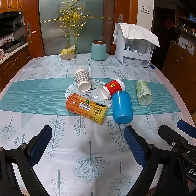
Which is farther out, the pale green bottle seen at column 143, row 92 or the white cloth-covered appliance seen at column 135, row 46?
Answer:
The white cloth-covered appliance.
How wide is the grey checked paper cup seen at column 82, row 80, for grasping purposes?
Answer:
60 millimeters.
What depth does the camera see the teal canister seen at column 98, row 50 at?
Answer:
558 millimeters.
